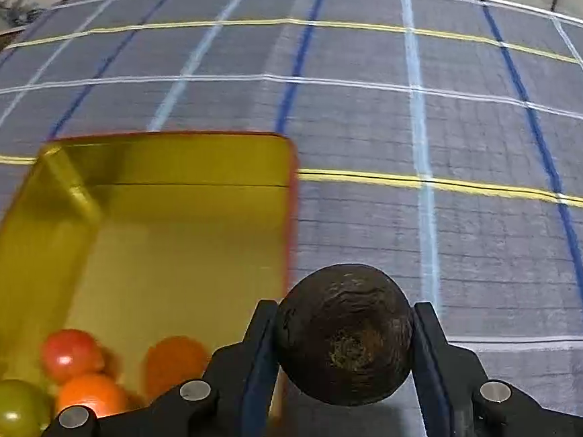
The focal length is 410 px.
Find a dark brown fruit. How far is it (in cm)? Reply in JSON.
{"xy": [342, 327], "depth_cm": 9.5}
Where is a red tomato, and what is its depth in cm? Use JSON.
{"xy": [70, 352], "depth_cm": 16.5}
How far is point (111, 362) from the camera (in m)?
0.19
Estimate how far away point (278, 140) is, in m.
0.23
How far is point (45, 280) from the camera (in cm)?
21.3
